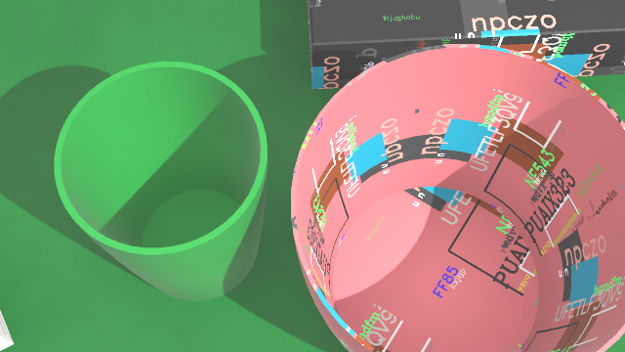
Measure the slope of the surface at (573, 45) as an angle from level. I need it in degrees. 90 degrees
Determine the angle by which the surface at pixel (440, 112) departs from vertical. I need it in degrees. 8 degrees
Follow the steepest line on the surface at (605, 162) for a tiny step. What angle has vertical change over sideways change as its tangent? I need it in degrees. 86 degrees
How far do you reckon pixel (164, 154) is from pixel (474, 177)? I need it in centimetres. 13 cm
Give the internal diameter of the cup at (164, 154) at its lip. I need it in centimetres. 7 cm
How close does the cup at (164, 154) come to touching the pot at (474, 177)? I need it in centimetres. 1 cm
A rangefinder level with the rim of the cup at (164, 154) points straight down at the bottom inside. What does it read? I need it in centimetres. 9 cm
